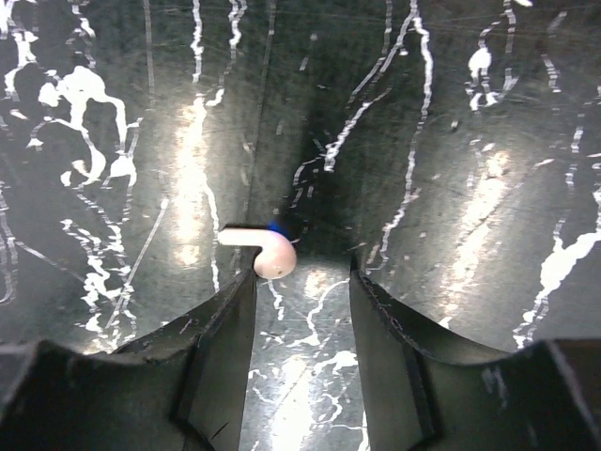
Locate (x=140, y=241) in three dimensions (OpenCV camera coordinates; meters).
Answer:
(-0.068, 0.005, 0.152)

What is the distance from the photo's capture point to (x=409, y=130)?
5.01 inches

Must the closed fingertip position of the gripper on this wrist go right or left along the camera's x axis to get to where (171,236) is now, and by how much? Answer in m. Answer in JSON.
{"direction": "left", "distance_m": 0.053}

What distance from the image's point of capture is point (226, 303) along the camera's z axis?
0.348 feet

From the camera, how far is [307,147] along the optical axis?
132mm

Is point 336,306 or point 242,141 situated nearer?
point 242,141

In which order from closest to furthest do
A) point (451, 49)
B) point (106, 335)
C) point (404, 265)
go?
point (451, 49) → point (404, 265) → point (106, 335)

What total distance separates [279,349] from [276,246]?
5.4 cm

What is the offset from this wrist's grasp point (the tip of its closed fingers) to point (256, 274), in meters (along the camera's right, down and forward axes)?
(-0.018, 0.000, 0.005)

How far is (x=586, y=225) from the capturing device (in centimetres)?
13.6

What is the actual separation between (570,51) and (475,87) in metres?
0.029

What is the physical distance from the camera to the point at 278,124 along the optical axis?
0.129m

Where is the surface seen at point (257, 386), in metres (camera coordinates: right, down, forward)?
(-0.023, 0.077, 0.180)

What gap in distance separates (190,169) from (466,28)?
0.105 meters

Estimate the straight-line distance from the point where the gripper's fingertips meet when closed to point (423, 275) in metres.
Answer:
0.051

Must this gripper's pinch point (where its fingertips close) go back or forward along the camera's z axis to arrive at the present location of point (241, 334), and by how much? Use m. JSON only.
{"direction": "back", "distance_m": 0.030}

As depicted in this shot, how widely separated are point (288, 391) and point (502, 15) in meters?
0.175

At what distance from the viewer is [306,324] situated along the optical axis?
163 mm

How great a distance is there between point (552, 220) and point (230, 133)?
124mm

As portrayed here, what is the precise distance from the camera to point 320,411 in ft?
0.605

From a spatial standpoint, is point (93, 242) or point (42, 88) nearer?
point (42, 88)

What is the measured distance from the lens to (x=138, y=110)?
13.0 cm

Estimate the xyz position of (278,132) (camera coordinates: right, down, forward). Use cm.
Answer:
(-0.9, -3.5, 13.0)

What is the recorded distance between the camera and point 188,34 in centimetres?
12.0

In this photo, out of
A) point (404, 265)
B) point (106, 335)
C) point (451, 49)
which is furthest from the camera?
point (106, 335)

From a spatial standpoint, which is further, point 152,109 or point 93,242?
point 93,242

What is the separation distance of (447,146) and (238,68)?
0.077m
